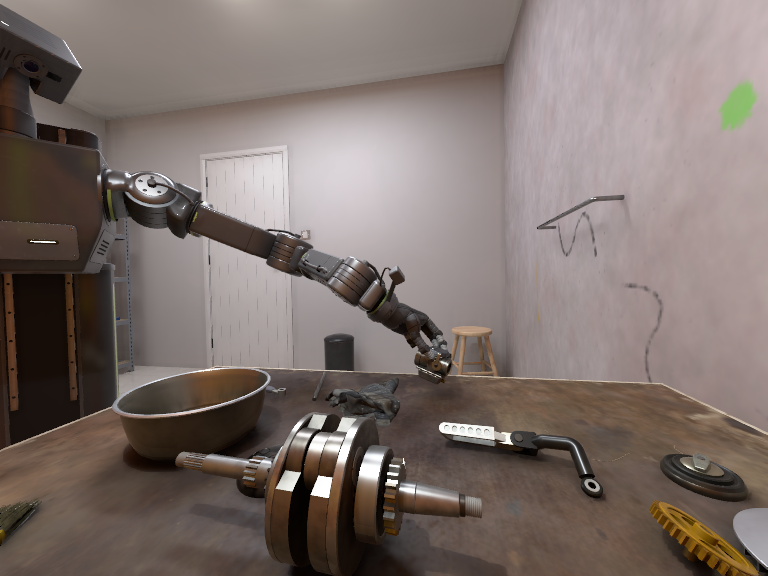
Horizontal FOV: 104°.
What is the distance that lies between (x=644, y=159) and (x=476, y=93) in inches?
79.90

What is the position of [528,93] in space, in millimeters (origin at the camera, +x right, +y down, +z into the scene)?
(827, -1114, 1712)

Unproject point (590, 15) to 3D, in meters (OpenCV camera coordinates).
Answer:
(0.699, -0.923, 1.013)

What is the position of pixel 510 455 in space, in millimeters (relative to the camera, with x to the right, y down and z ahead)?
(152, 201, 359)

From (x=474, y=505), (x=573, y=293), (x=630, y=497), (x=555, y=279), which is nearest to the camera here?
(x=474, y=505)

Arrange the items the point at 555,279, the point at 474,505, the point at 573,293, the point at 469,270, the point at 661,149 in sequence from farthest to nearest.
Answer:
1. the point at 469,270
2. the point at 555,279
3. the point at 573,293
4. the point at 661,149
5. the point at 474,505

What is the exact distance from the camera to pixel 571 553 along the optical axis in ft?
0.756

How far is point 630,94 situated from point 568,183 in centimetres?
41.3

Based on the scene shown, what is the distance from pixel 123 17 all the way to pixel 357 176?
5.678 ft

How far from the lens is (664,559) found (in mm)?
224

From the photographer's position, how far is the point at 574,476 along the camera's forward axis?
1.047 ft

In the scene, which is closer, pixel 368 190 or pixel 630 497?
pixel 630 497

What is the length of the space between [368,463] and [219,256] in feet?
10.112

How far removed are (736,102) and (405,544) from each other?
33.40 inches

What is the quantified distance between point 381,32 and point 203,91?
5.457 ft

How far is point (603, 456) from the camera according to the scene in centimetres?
35.3

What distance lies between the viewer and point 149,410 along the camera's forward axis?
0.425 metres

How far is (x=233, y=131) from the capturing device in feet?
9.112

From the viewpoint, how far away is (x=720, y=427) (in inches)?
16.34

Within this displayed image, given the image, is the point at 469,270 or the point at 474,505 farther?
the point at 469,270

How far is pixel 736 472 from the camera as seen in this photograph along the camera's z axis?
1.052ft

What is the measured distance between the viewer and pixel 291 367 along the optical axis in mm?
2726

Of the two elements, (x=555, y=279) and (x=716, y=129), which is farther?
(x=555, y=279)
